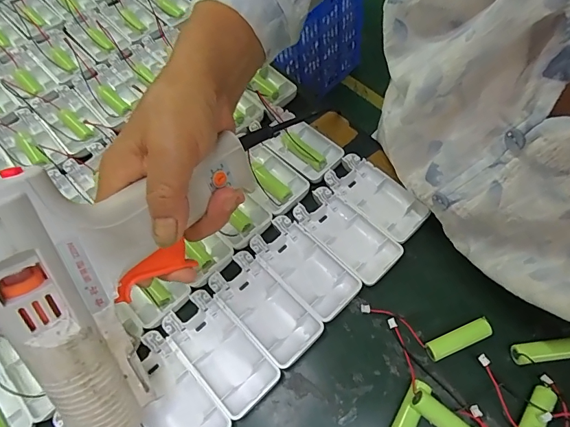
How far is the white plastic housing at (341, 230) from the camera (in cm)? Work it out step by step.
Endpoints: (298, 203), (382, 278)
Actual span ≈ 9.6 cm
Span in pixels = √((382 − 298)² + (278 − 203)²) = 113 px
Focal length ≈ 390 px
Distance from the camera = focal length × actual span ÷ span in pixels = 390 × 9.6 ÷ 113 = 33.1 cm
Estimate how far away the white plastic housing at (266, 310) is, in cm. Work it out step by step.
Endpoints: (234, 256), (313, 343)
Actual span ≈ 9.3 cm
Span in pixels = √((313 − 234)² + (343 − 256)²) = 118 px
Distance from the camera = focal length × actual span ÷ span in pixels = 390 × 9.3 ÷ 118 = 30.7 cm
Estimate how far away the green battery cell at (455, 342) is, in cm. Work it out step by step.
Endpoints: (429, 354), (490, 325)
Actual span ≈ 5.1 cm
Span in pixels = √((490 − 429)² + (354 − 325)²) = 68 px
Distance from the camera = focal length × actual span ÷ span in pixels = 390 × 5.1 ÷ 68 = 29.2 cm
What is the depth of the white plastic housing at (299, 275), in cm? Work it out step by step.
Endpoints: (254, 237), (338, 314)
Actual span ≈ 9.4 cm
Span in pixels = √((338 − 254)² + (314 − 237)²) = 114 px
Distance from the camera = focal length × actual span ÷ span in pixels = 390 × 9.4 ÷ 114 = 32.2 cm
